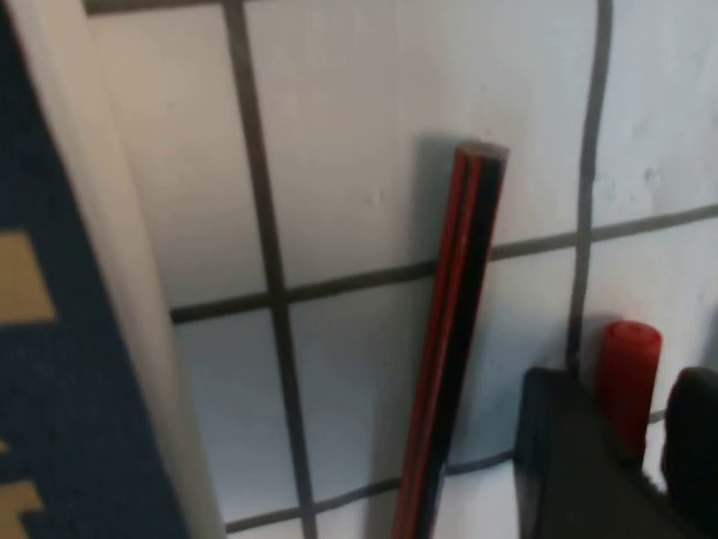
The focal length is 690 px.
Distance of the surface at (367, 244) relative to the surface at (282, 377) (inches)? approximately 0.9 inches
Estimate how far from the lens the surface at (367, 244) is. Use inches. approximately 3.6 inches
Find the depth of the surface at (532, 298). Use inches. approximately 4.2 inches
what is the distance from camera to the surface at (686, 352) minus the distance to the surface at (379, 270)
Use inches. approximately 1.0 inches
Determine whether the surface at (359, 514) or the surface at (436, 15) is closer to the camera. the surface at (436, 15)
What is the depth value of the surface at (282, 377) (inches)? approximately 3.8 inches
